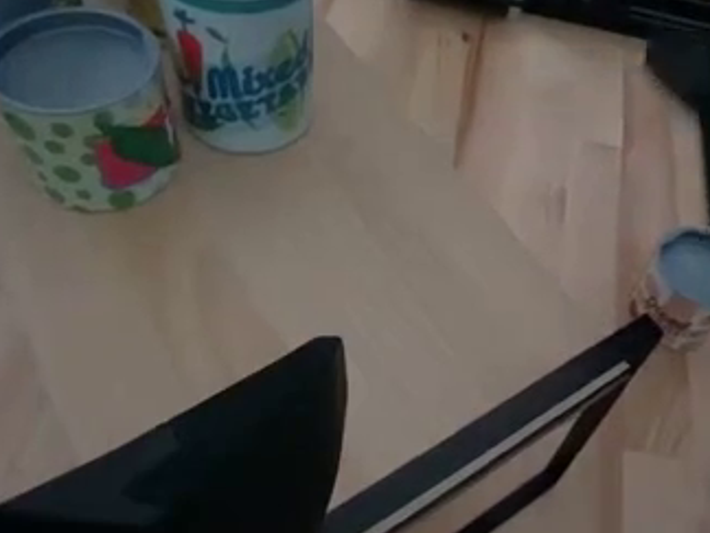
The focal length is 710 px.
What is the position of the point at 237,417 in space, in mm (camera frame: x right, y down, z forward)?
(-12, 16, 81)

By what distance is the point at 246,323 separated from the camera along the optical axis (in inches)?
11.40

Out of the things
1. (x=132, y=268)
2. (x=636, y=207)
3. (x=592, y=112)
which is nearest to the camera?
(x=132, y=268)

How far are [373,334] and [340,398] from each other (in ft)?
0.60

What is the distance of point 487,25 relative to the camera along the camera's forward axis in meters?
0.66

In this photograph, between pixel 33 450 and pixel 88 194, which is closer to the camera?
pixel 88 194

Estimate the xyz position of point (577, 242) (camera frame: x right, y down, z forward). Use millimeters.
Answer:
(165, -18, 508)

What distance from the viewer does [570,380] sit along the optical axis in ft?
0.79

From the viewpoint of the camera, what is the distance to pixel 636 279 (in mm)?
490

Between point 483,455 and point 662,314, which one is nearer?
point 483,455

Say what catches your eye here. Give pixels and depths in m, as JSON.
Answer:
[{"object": "tomato can", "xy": [697, 284], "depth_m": 0.424}]

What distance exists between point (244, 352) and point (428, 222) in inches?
3.97

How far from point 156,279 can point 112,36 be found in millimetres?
102

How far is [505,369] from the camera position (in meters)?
0.28

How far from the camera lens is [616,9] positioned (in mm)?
652

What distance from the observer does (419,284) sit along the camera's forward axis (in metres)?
0.30

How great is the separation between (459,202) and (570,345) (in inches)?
3.47

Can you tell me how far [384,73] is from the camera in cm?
61.0
